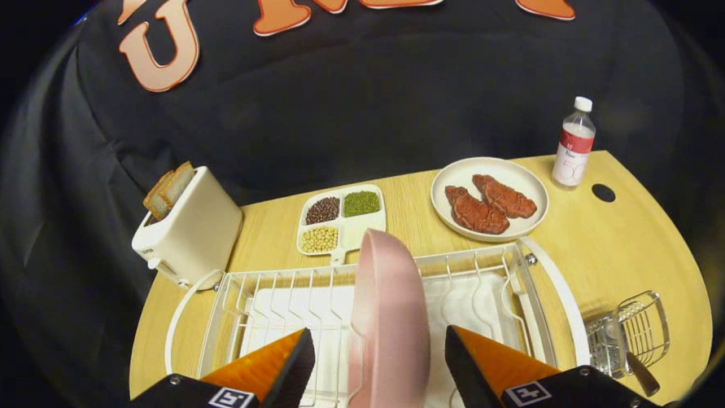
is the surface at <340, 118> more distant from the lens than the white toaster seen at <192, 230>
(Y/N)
Y.
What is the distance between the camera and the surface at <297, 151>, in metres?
0.602 metres.
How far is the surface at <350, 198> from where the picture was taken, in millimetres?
498 millimetres.
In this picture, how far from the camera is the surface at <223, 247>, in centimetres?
42.6 centimetres.
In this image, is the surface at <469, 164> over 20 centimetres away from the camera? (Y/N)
Y.
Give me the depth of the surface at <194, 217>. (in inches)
14.5 inches.
